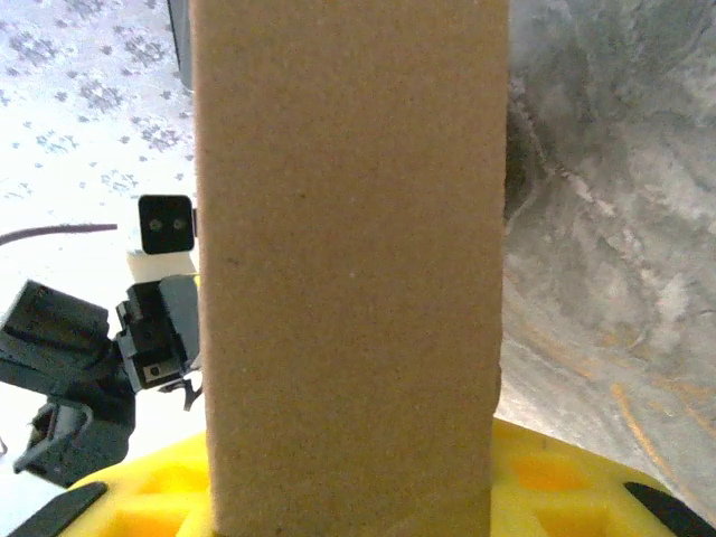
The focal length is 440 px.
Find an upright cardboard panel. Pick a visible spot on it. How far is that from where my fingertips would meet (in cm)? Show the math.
Where the fingertips would meet: pixel (364, 434), depth ≈ 9.3 cm
Upright cardboard panel: pixel (347, 257), depth ≈ 5.2 cm
Ahead = object depth - fingertip depth = 5.2 - 9.3 = -4.1 cm
Right of the fingertips ≈ -0.3 cm
Down from the fingertips ≈ -3.7 cm
Straight-line distance = √(ahead² + right² + down²) = √((-4.1)² + (-0.3)² + (-3.7)²) = 5.5 cm
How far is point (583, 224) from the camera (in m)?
0.105
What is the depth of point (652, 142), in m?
0.086
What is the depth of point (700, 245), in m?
0.081
